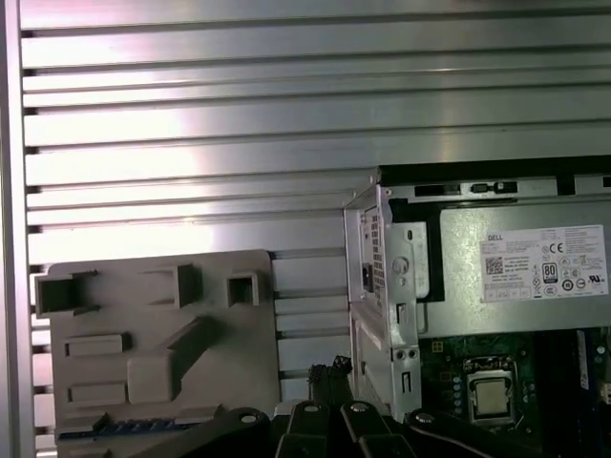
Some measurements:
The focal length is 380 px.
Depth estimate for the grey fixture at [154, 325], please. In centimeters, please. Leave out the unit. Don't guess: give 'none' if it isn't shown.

36.6

